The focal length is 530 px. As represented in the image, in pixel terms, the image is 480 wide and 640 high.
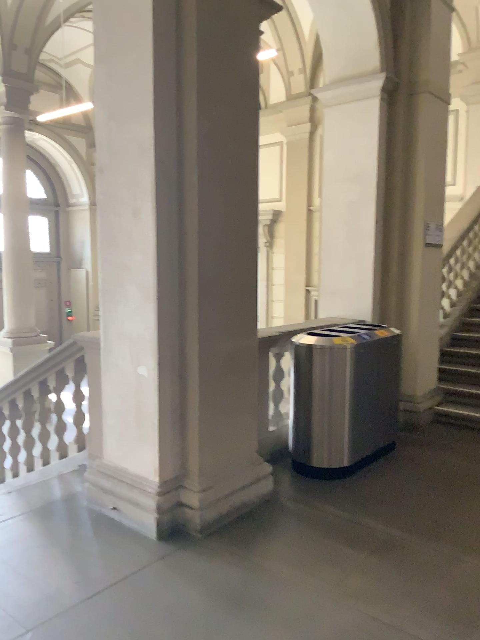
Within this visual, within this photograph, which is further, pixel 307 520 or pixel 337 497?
pixel 337 497

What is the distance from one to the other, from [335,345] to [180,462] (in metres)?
1.32

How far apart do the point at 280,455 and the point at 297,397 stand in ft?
1.80

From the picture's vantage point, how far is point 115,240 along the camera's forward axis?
3203mm

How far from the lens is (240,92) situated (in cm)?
317

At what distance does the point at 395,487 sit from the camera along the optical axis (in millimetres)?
3676

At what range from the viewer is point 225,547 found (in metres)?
2.89

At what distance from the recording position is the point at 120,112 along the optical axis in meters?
3.03

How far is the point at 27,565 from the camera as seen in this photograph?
2703 millimetres

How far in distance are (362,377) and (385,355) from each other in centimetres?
34

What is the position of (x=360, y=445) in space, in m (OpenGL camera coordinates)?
(0.90, -0.99, -3.96)

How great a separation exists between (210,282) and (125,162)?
0.84 m

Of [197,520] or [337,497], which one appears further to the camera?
[337,497]

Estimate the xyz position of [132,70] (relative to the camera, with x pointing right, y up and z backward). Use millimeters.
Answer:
(-593, 1353, -2955)

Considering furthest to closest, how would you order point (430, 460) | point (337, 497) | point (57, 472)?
point (430, 460), point (57, 472), point (337, 497)

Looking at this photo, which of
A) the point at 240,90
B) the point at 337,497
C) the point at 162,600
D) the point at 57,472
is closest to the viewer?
the point at 162,600

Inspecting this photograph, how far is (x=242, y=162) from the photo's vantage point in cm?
320

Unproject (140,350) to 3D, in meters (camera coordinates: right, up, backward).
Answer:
(-0.58, -0.22, -3.09)

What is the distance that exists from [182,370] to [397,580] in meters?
1.56

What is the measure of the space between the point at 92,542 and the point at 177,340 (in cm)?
121

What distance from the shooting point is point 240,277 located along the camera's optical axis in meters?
3.22

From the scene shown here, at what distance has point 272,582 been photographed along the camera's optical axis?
257 centimetres
